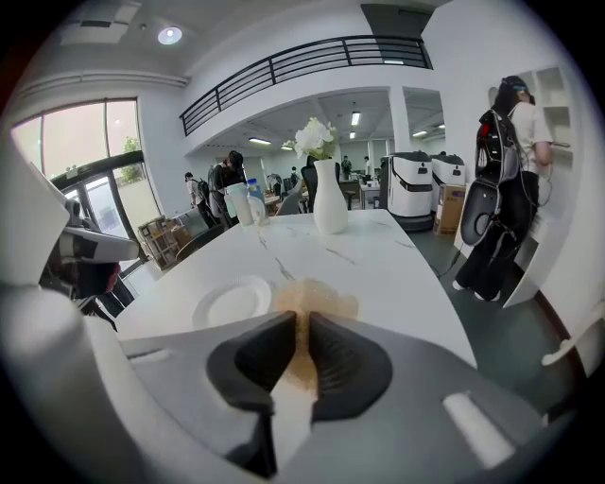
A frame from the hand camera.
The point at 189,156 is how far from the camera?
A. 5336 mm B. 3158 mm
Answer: B
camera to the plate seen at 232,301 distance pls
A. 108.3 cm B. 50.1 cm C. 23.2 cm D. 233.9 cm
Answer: C
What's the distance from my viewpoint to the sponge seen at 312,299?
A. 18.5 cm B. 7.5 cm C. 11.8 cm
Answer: C
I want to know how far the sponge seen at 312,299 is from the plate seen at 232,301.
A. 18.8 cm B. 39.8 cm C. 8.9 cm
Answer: A
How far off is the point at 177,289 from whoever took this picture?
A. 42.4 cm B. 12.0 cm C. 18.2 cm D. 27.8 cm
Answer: D
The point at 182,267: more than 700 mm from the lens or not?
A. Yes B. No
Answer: B
